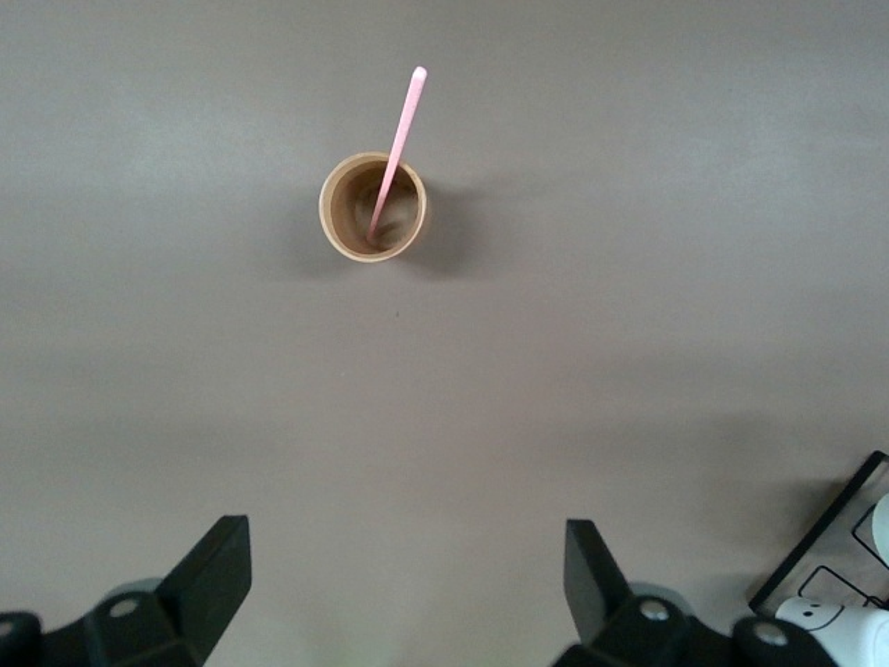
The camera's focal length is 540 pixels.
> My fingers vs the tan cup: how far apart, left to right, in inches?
left 2.7 in
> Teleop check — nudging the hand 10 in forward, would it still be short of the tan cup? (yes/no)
yes
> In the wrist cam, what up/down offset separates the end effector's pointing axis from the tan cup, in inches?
up 5.8 in
